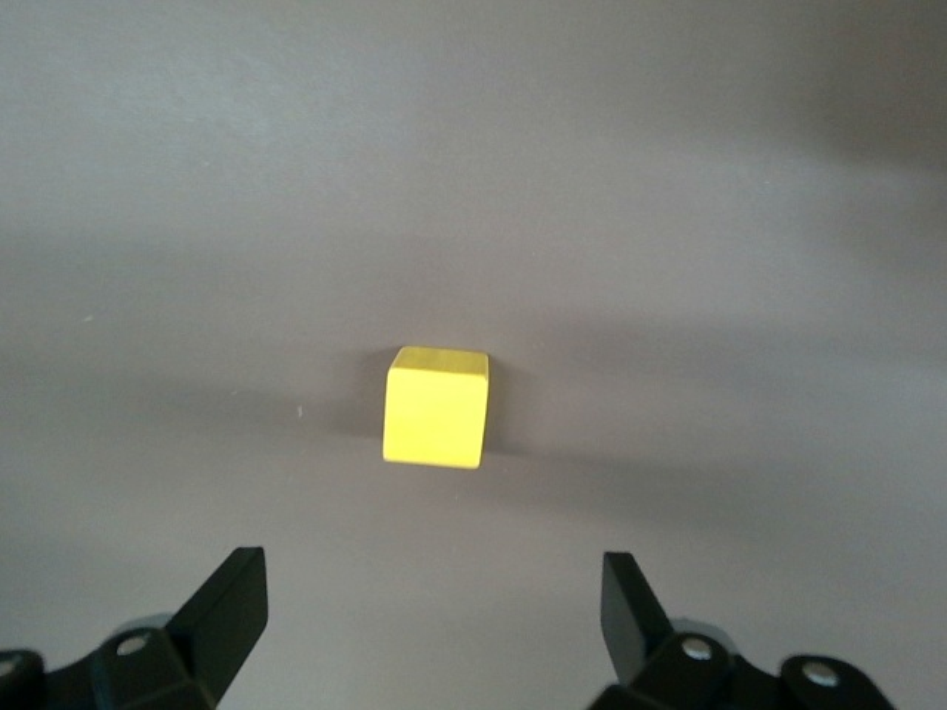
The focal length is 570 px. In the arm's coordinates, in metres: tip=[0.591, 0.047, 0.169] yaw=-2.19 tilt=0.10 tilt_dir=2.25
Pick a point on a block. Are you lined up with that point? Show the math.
Block: pixel (434, 406)
Going straight down, the gripper lands at: (460, 423)
Offset right in the image ≈ -0.013 m
Offset up in the image ≈ 0.009 m
Image right, in the arm's axes = (cos(yaw), sin(yaw)) = (cos(-2.19), sin(-2.19)) = (-0.580, -0.814)
Image up, in the arm's axes = (-sin(yaw), cos(yaw)) = (0.814, -0.580)
Move = offset right * image right + offset up * image up = -0.013 * (-0.580, -0.814) + 0.009 * (0.814, -0.580) = (0.015, 0.005) m
Target = tip + move = (0.591, 0.047) + (0.015, 0.005) = (0.606, 0.052) m
Distance to move = sqrt(0.015^2 + 0.005^2) = 0.016 m
Lined up (within 0.02 m)? 0.016 < 0.02, so yes
